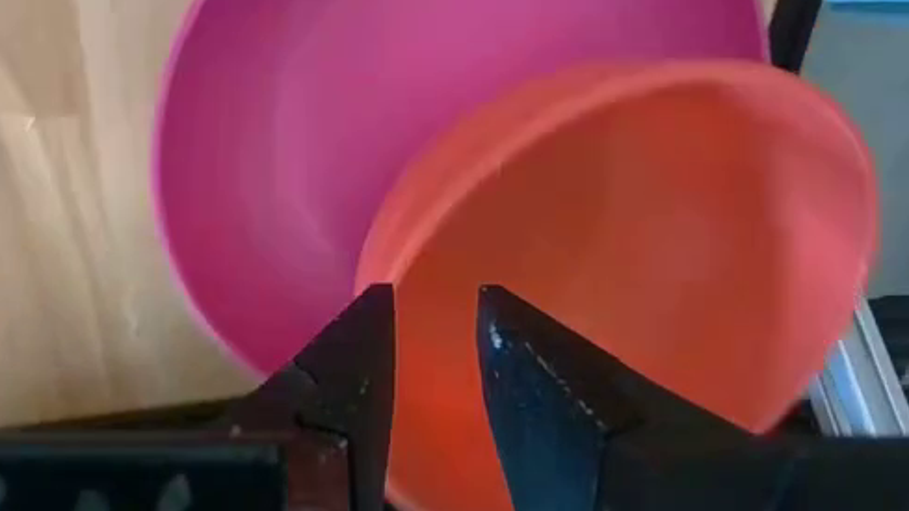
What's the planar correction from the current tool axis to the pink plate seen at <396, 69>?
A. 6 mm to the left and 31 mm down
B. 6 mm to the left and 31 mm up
B. 6 mm to the left and 31 mm up
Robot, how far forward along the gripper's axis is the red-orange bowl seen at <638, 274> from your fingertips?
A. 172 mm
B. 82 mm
B. 82 mm
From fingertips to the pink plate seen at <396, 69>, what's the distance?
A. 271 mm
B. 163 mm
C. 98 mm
C. 98 mm
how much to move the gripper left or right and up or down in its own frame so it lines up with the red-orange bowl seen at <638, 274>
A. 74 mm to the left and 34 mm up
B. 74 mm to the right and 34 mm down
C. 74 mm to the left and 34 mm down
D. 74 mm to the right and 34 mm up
B. 74 mm to the right and 34 mm down
